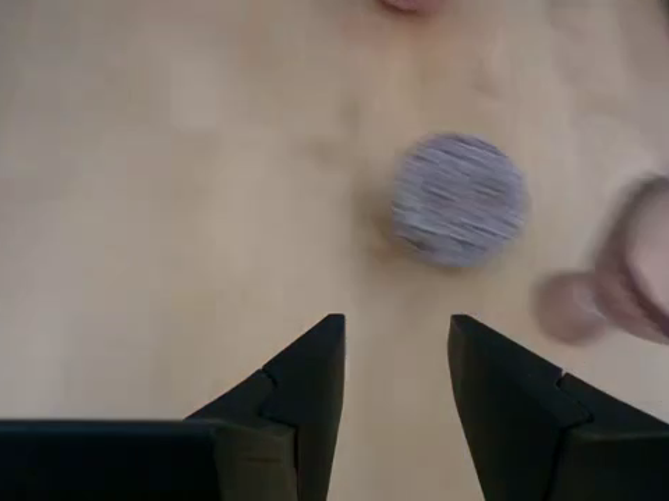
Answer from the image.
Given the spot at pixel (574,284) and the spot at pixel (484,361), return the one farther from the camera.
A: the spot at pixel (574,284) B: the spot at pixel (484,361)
A
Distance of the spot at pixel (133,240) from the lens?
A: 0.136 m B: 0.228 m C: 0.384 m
B
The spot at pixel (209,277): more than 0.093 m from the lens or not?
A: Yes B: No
A
